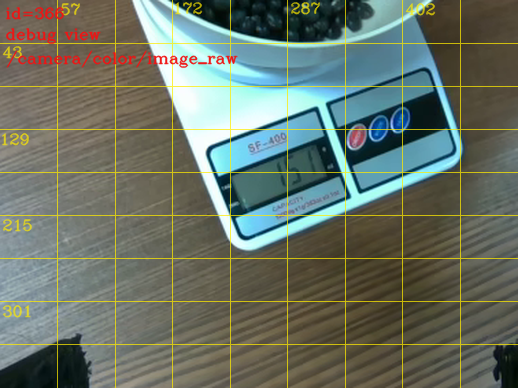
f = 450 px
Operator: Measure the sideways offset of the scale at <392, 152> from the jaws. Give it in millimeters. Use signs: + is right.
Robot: +52
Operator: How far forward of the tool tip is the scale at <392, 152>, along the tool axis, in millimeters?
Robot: 180
